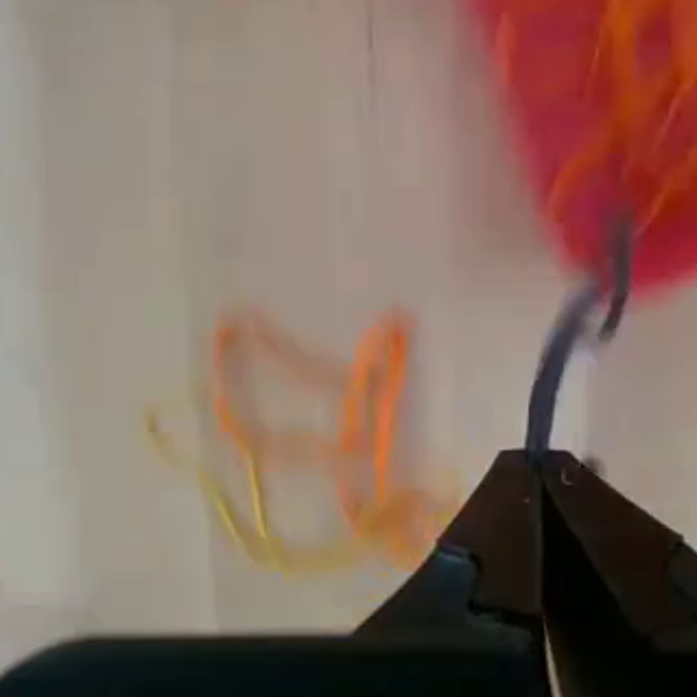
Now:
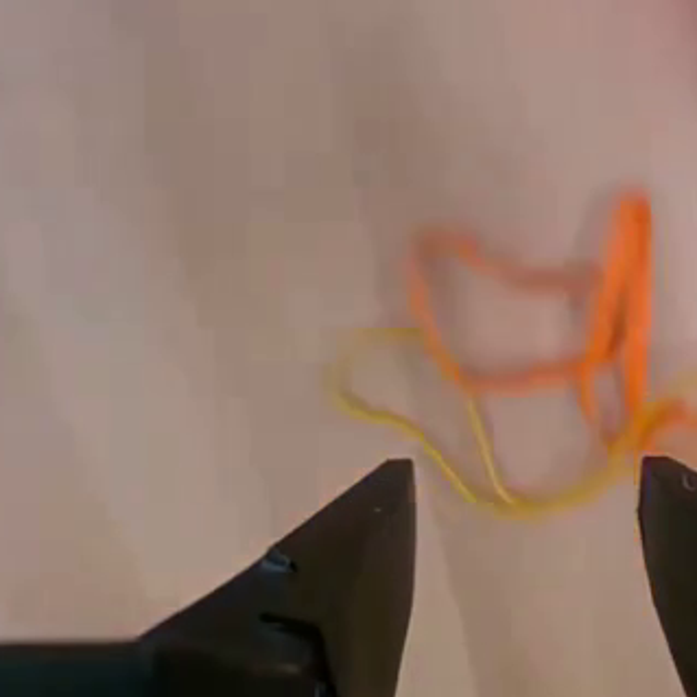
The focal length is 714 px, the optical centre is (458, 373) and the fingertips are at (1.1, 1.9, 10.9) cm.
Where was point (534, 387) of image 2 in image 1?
[303, 462]
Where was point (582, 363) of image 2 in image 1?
[342, 449]
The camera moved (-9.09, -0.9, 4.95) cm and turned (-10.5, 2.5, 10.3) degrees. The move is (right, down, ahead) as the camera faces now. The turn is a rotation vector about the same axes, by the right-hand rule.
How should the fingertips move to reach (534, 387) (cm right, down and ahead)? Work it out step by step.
Match in image 1: (303, 462)
Lens distortion: small
Without the rotation = (303, 462) rotated by (10.5, -2.5, -10.3) degrees = (279, 361)
Shift in x = 279 − 534 = -255 px
Pixels from centre = 279 − 458 = -179 px
Depth = (focal length × move right − pixels from centre × move ahead) ÷ shift = (714 × (-9.09) − (-179) × 4.95) ÷ (-255) = (-6490.26 − (-886.05)) ÷ (-255) = -5604.21 ÷ (-255) = 22.0 cm
Right of the camera = (x − centre x) × depth ÷ focal length = (534 − 458) × 22.0 ÷ 714 = 2.3 cm
Down from the camera = (y − centre y) × depth ÷ focal length = (387 − 373) × 22.0 ÷ 714 = 0.4 cm
From the fingertips = (right, down, depth) − fingertips = (2.3, 0.4, 22.0) − (1.1, 1.9, 10.9) = (1.2, -1.5, 11.1) cm
Would closing now pinch that exact spot? no
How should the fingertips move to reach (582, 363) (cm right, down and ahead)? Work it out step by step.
Match in image 1: (342, 449)
Lens distortion: small
Without the rotation = (342, 449) rotated by (10.5, -2.5, -10.3) degrees = (314, 341)
Shift in x = 314 − 582 = -268 px
Pixels from centre = 314 − 458 = -144 px
Depth = (focal length × move right − pixels from centre × move ahead) ÷ shift = (714 × (-9.09) − (-144) × 4.95) ÷ (-268) = (-6490.26 − (-712.8)) ÷ (-268) = -5777.46 ÷ (-268) = 21.6 cm
Right of the camera = (x − centre x) × depth ÷ focal length = (582 − 458) × 21.6 ÷ 714 = 3.8 cm
Down from the camera = (y − centre y) × depth ÷ focal length = (363 − 373) × 21.6 ÷ 714 = -0.3 cm
From the fingertips = (right, down, depth) − fingertips = (3.8, -0.3, 21.6) − (1.1, 1.9, 10.9) = (2.7, -2.2, 10.7) cm
Would closing now pinch that exact spot? no
